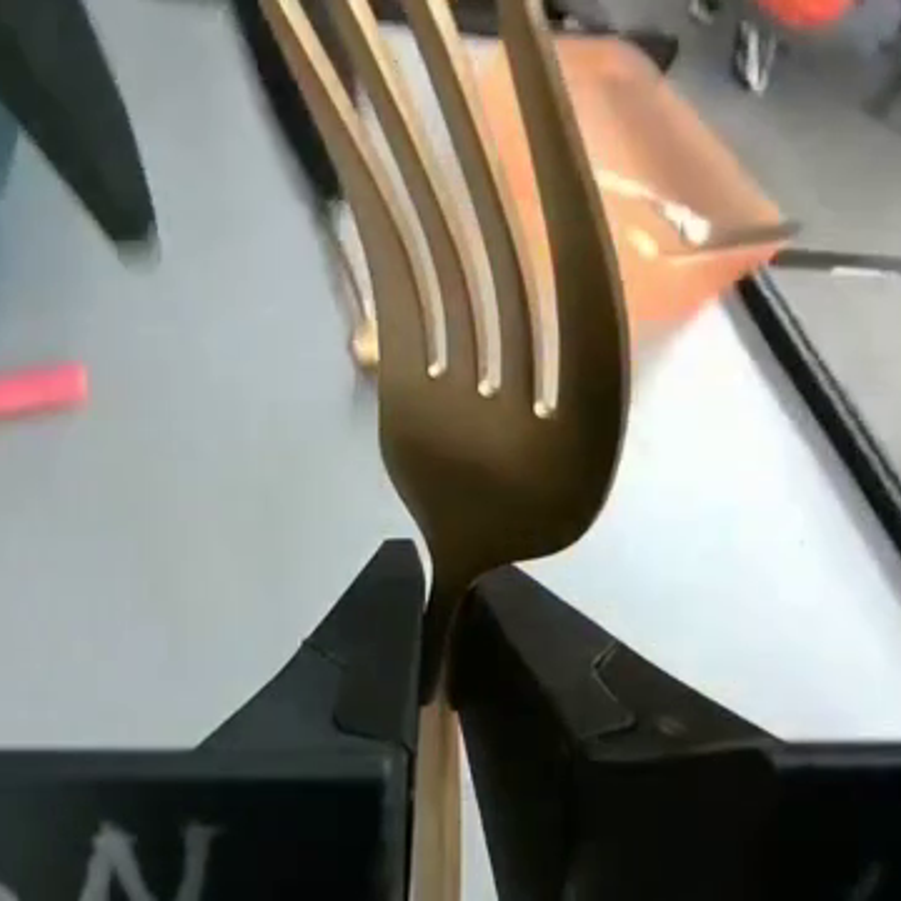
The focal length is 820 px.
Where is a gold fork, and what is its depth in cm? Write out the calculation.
Pixel: (504, 366)
Opposite edges: (382, 446), (626, 404)
Size in pixels = √((626 − 382)² + (446 − 404)²) = 248 px
Actual size ≈ 2.9 cm
Depth = focal length × actual size / size in pixels = 820 × 2.9 / 248 = 9.6 cm
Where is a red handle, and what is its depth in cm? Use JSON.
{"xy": [41, 389], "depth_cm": 34.0}
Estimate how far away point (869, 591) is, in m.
0.436
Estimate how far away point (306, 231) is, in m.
0.445
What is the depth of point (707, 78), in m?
2.528
